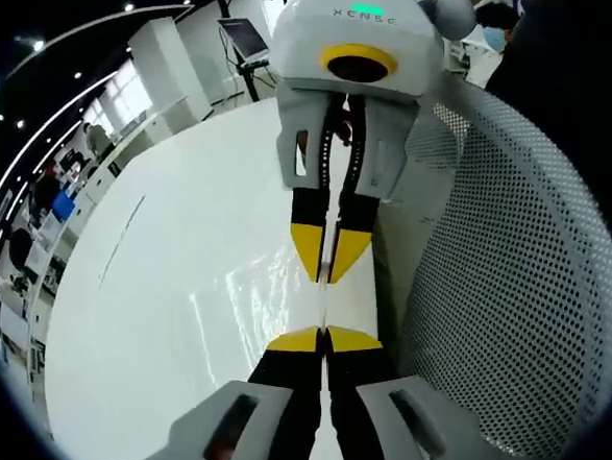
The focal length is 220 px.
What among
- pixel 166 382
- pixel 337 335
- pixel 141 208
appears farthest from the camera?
pixel 141 208

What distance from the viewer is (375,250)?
238mm

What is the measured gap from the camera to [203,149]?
52.4cm

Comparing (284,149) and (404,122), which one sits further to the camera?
(284,149)

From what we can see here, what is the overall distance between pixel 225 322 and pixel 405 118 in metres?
0.249

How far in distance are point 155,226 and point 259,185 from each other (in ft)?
0.791

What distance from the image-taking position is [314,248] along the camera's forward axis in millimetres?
147

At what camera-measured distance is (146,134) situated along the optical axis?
2328 mm

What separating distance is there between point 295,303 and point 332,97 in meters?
0.184

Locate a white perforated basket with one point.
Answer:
(511, 276)

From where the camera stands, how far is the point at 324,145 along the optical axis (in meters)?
0.123

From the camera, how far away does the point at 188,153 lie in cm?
54.7

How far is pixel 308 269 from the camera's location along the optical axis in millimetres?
155

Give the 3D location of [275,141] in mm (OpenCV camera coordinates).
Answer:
(-63, -180, 425)

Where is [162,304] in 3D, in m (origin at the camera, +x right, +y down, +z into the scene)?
(-0.208, 0.107, 0.257)

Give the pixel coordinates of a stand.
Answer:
(243, 39)

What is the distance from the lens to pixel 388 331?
18.8 centimetres

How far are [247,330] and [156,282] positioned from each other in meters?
0.191

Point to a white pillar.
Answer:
(167, 63)

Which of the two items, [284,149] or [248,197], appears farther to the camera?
[248,197]
